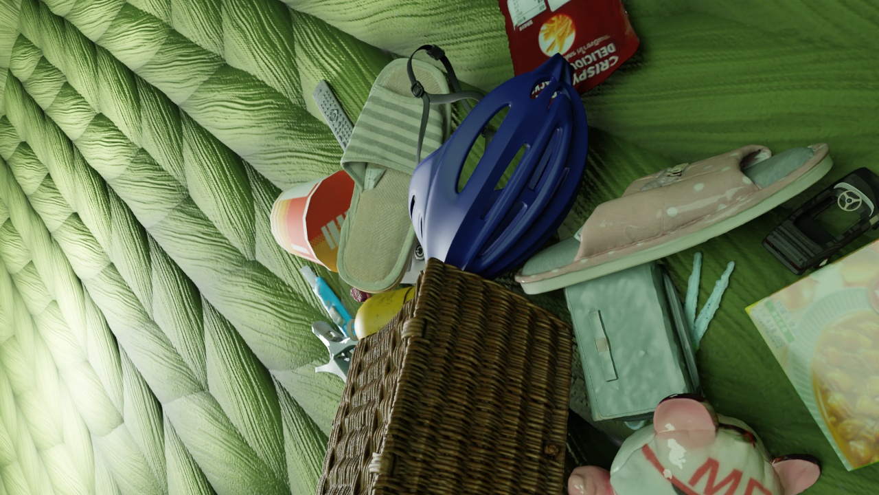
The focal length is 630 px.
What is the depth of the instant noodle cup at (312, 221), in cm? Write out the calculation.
Edge pixels: (335, 172), (335, 272)
Physical size parallel to the image plane ≈ 12.5 cm
Size in the image = 272 - 172 = 100 px
Distance from the camera = focal length * physical size / size in the image = 630 * 12.5 / 100 = 78.8 cm
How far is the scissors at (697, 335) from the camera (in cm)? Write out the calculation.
Edge pixels: (702, 257), (631, 429)
Physical size parallel to the image plane ≈ 16.0 cm
Size in the image = sqrt((702 - 631)^2 + (429 - 257)^2) = 186 px
Distance from the camera = focal length * physical size / size in the image = 630 * 16.0 / 186 = 54.2 cm
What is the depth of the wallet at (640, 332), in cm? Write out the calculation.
Edge pixels: (617, 272), (650, 419)
Physical size parallel to the image plane ≈ 13.0 cm
Size in the image = sqrt((650 - 617)^2 + (419 - 272)^2) = 151 px
Distance from the camera = focal length * physical size / size in the image = 630 * 13.0 / 151 = 54.2 cm
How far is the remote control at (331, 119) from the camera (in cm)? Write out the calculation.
Edge pixels: (316, 85), (349, 140)
Physical size parallel to the image plane ≈ 8.8 cm
Size in the image = sqrt((349 - 316)^2 + (140 - 85)^2) = 64 px
Distance from the camera = focal length * physical size / size in the image = 630 * 8.8 / 64 = 86.6 cm
